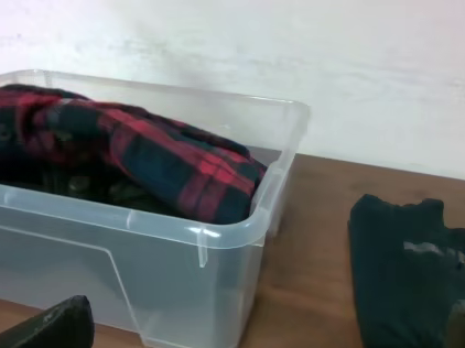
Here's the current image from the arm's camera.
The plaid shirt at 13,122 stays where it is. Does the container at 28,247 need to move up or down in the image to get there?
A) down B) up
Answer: B
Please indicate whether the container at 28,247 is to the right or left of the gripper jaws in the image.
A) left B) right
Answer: A
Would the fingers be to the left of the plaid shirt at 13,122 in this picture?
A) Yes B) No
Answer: B
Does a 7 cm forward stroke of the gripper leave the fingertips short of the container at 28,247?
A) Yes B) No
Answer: A
